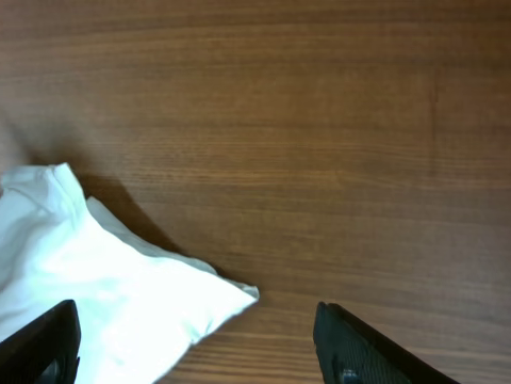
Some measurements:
how much do we shift the wrist sideways to center the fingers on the white cloth @ (54, 252)
A. 11.5 centimeters right B. 11.5 centimeters left
B
what's the forward distance to the white cloth @ (54, 252) from the fingertips along the tool axis
A. 4.9 centimeters B. 14.6 centimeters C. 8.5 centimeters D. 25.2 centimeters
B
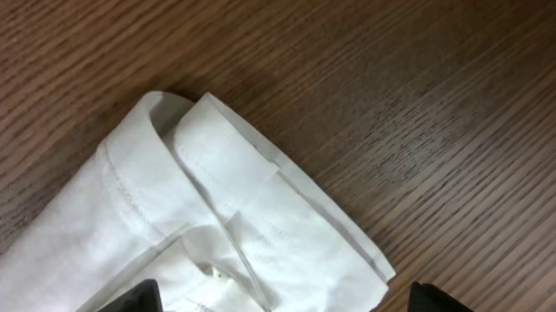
how much do we shift the wrist sideways to center the fingers on the white cloth @ (190, 210)
A. 4.4 centimeters left B. 4.4 centimeters right
A
what's the forward distance to the white cloth @ (190, 210) from the fingertips along the tool axis
A. 9.7 centimeters B. 6.0 centimeters
B
